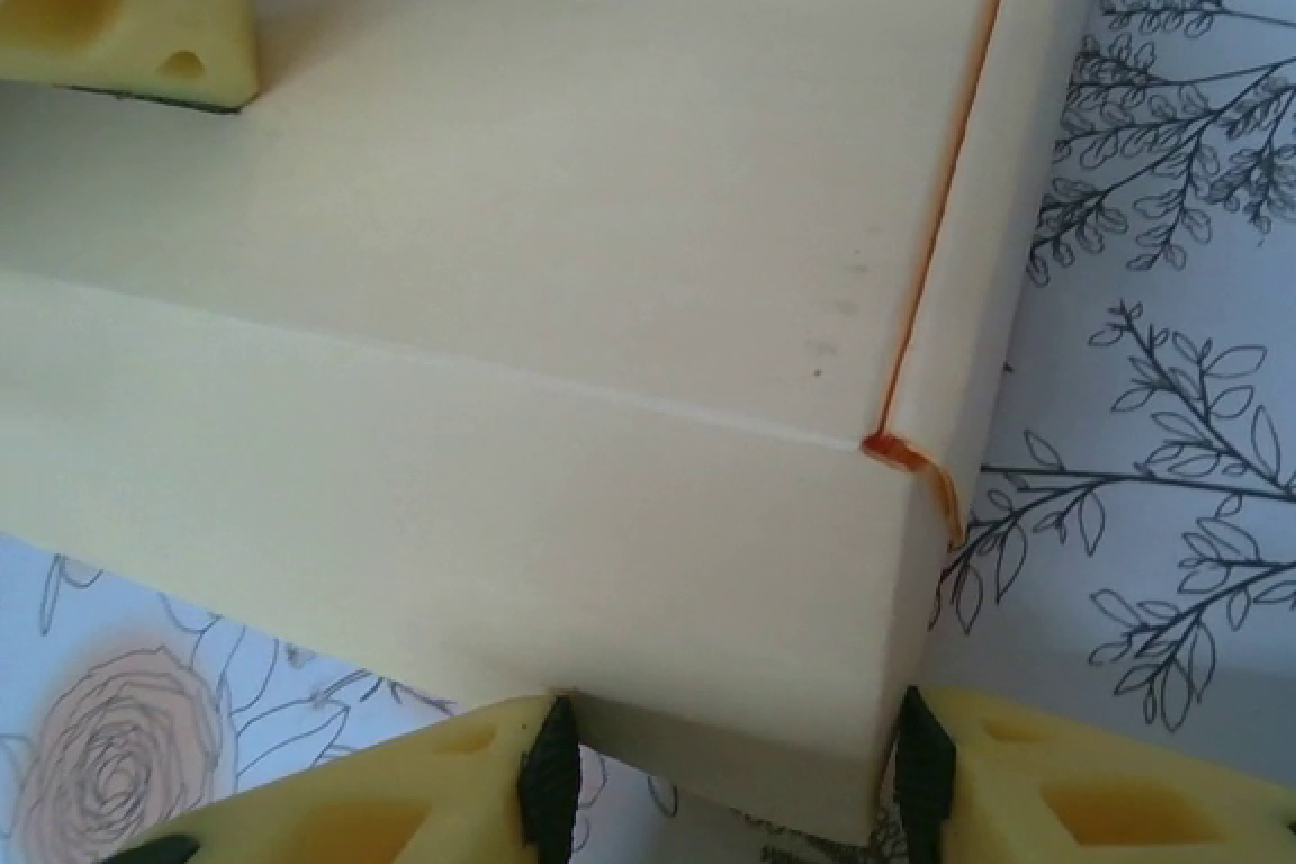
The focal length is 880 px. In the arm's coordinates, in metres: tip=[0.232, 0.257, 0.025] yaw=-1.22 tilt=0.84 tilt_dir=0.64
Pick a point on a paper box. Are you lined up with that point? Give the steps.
Paper box: pixel (556, 347)
Where the gripper would land if lowered straight down: (737, 732)
Gap right in the image ≈ -0.007 m
Gap up in the image ≈ 0.033 m
Image right, in the arm's axes = (cos(yaw), sin(yaw)) = (cos(-1.22), sin(-1.22)) = (0.344, -0.939)
Image up, in the arm's axes = (-sin(yaw), cos(yaw)) = (0.939, 0.344)
Move = gap right * image right + gap up * image up = -0.007 * (0.344, -0.939) + 0.033 * (0.939, 0.344) = (0.029, 0.018) m
Target = tip + move = (0.232, 0.257) + (0.029, 0.018) = (0.261, 0.275) m
Distance to move = sqrt(0.029^2 + 0.018^2) = 0.034 m
Lined up (within 0.02 m)? 0.034 >= 0.02, so no
